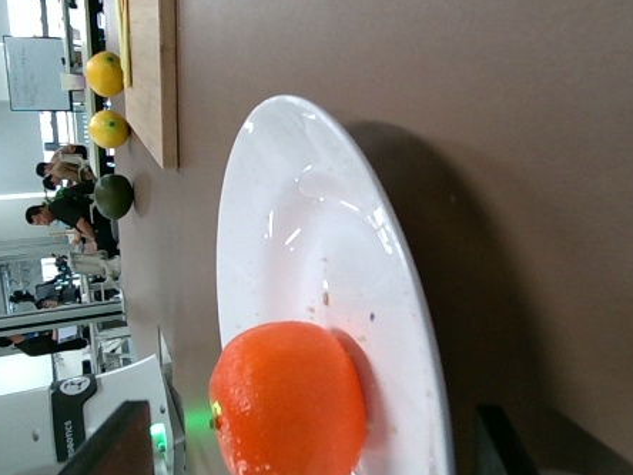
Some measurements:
Kindly provide the distance between the point at (234, 467) and the orange at pixel (290, 411). (Use 'skip' if it's out of view.) -> 0.035 meters
Depth estimate for the point at (488, 153), please. -> 0.158 meters
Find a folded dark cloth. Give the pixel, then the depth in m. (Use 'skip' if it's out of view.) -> skip
